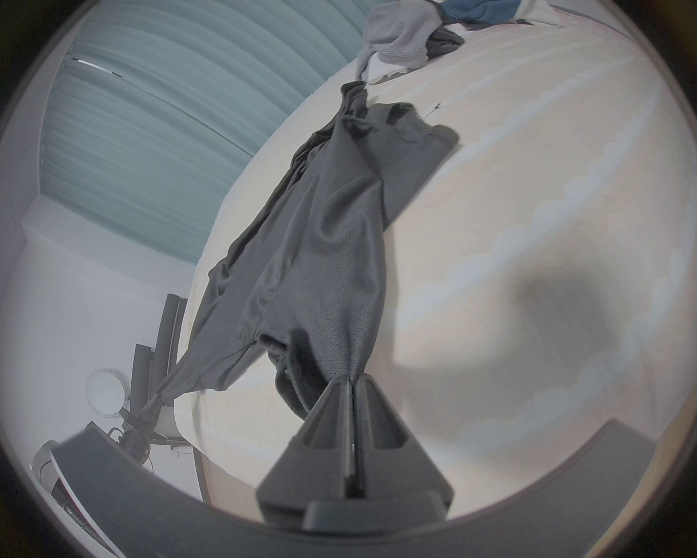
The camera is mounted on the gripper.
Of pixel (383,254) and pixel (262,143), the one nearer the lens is pixel (383,254).
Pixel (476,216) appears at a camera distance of 3.6 inches.
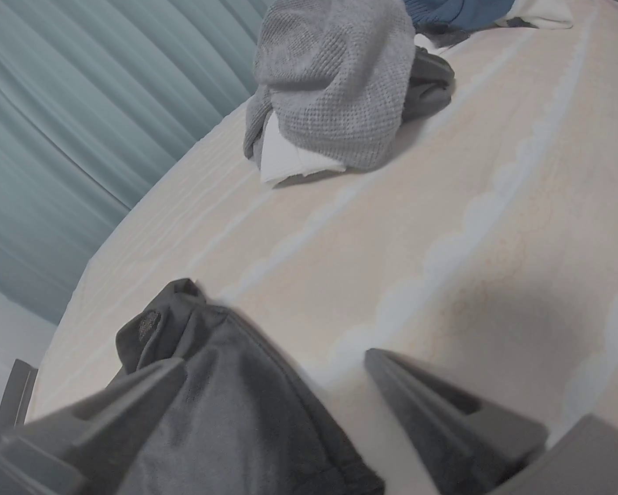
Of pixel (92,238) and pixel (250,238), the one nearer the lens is pixel (250,238).
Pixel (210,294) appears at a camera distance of 6.1 inches.
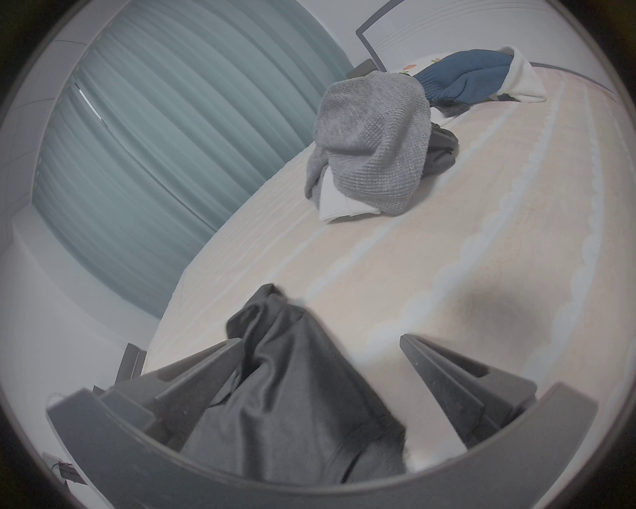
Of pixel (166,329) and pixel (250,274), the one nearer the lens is pixel (250,274).
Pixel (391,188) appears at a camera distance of 5.1 inches.
